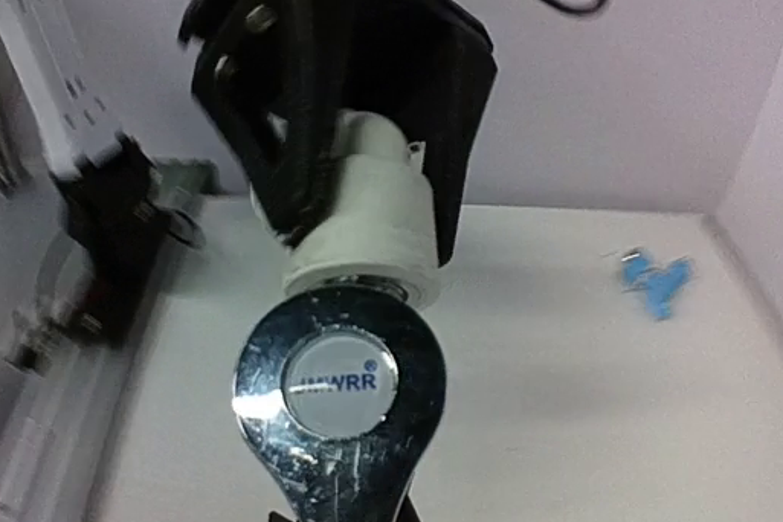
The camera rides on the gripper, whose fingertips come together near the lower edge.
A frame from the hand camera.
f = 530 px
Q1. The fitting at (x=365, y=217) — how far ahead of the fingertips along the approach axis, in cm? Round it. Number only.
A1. 4

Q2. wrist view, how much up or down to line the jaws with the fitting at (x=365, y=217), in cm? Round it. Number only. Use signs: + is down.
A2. -4

